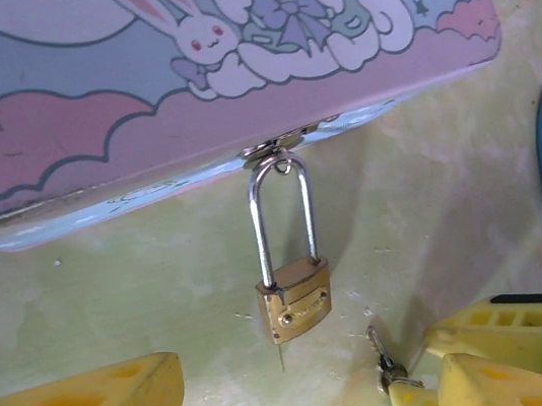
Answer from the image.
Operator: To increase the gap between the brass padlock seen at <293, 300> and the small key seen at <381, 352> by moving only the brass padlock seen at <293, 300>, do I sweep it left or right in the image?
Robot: left
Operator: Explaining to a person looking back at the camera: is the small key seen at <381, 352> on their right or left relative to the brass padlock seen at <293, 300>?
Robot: left
